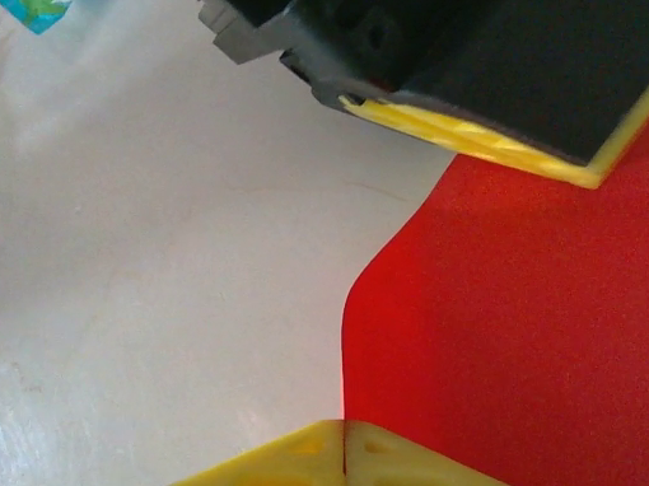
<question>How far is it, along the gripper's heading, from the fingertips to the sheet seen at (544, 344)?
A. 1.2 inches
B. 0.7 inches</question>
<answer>A.</answer>
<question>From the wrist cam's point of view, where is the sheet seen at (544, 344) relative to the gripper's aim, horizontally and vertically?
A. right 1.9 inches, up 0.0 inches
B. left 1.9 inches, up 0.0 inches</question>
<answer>A.</answer>
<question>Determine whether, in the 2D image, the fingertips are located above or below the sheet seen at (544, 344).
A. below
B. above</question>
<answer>A.</answer>
